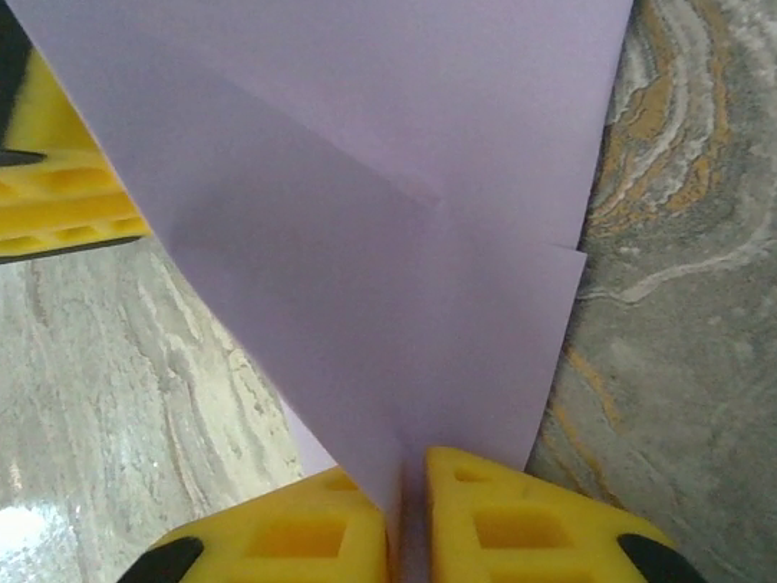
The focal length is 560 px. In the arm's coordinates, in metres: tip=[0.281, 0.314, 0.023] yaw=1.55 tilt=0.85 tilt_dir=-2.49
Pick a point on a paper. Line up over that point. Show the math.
Paper: at (348, 112)
Going straight down, the gripper lands at: (411, 477)
Error right in the image ≈ -0.008 m
Error up in the image ≈ 0.065 m
Image right, in the arm's axes = (cos(yaw), sin(yaw)) = (cos(1.55), sin(1.55)) = (0.021, 1.000)
Image up, in the arm's axes = (-sin(yaw), cos(yaw)) = (-1.000, 0.021)
Move = error right × image right + error up × image up = -0.008 × (0.021, 1.000) + 0.065 × (-1.000, 0.021) = (-0.065, -0.007) m
Target = tip + move = (0.281, 0.314) + (-0.065, -0.007) = (0.216, 0.307) m
Length of the move = √((-0.065)² + (-0.007)²) = 0.065 m
Lined up to begin with (within 0.02 m)? 0.065 ≥ 0.02, so no
